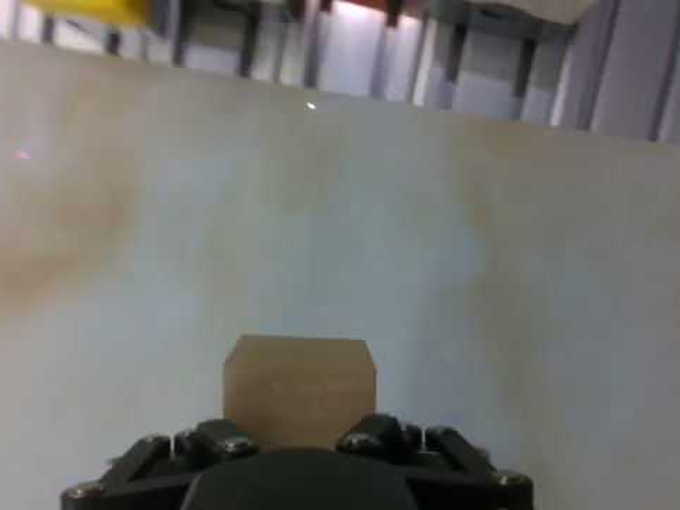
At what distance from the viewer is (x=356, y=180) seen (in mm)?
387

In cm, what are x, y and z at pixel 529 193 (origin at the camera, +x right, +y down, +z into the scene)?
(11.3, -3.7, 38.9)

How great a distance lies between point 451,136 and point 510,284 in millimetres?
96

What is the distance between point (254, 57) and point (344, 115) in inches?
2.54

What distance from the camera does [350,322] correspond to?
395 mm

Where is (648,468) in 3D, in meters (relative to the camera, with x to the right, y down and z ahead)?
(0.188, 0.130, 0.404)

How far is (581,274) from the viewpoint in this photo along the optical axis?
0.394m

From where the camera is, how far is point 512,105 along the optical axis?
0.385m

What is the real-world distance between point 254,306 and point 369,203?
9.5 cm

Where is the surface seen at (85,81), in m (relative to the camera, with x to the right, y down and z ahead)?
(-0.154, -0.105, 0.380)

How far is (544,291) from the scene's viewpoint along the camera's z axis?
39.4cm

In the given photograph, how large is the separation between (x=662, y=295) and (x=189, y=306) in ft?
0.939

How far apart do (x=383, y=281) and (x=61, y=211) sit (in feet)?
0.663

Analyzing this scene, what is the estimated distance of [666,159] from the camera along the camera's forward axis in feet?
1.276

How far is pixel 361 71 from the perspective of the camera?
1.255ft

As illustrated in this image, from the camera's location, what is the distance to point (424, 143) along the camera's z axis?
386 mm

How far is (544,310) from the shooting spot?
395 millimetres
